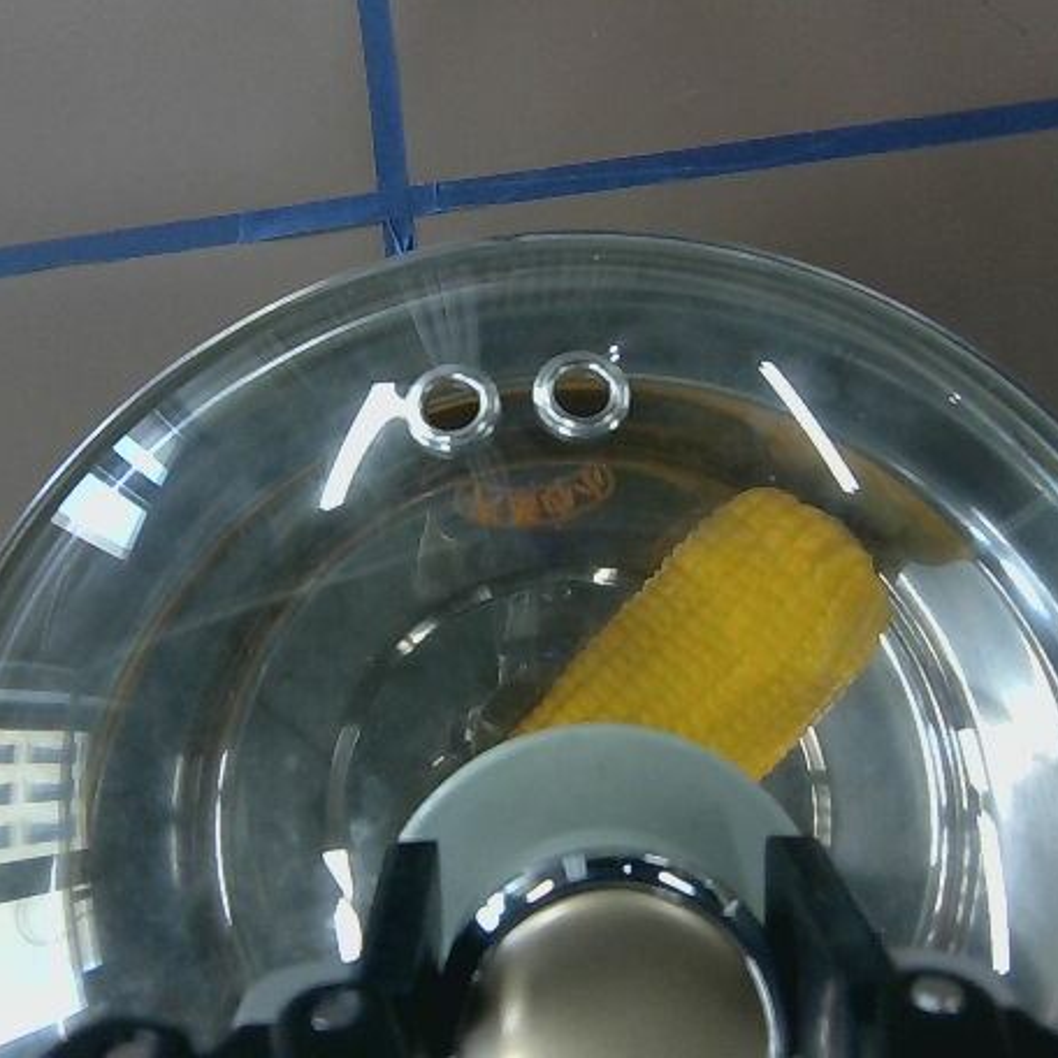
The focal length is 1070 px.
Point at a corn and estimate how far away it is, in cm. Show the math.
Position in the image: (759, 618)
Edges: (638, 591), (797, 738)
Span in pixels = √((797 - 638)² + (738 - 591)²) = 217 px
Real span ≈ 4.8 cm
Depth = focal length × real span / span in pixels = 1070 × 4.8 / 217 = 23.7 cm
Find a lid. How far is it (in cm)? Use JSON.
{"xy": [286, 595], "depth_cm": 26.1}
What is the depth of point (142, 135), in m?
0.35
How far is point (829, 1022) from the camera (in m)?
0.12
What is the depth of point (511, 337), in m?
0.22
